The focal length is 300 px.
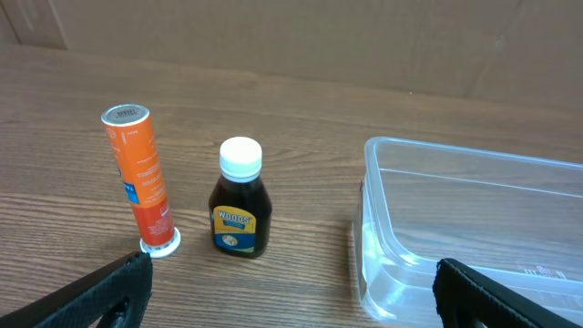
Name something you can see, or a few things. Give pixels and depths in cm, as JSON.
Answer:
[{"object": "brown cardboard wall", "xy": [291, 36], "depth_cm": 54.1}, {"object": "orange tube", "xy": [138, 178], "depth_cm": 19.9}, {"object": "white cap", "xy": [241, 158], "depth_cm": 20.3}]

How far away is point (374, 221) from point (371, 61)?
0.46 m

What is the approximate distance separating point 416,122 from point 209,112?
13.59 inches

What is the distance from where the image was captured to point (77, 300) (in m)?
0.06

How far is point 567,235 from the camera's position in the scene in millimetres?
299

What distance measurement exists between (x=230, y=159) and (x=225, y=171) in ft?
0.04

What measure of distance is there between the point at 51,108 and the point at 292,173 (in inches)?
14.05

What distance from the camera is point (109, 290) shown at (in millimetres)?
75

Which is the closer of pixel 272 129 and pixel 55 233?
pixel 55 233

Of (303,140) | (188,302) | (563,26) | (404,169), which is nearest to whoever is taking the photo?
(188,302)

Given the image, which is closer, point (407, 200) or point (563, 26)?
point (407, 200)

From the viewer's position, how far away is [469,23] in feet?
1.69

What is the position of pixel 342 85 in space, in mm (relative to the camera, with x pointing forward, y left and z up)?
(589, -99, 158)

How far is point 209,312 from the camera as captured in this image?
0.23 metres

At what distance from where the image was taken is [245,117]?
17.97 inches

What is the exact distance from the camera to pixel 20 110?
1.320 ft

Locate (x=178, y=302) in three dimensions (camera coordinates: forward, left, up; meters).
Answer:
(0.231, 0.089, -0.109)

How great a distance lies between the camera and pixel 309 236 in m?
0.29
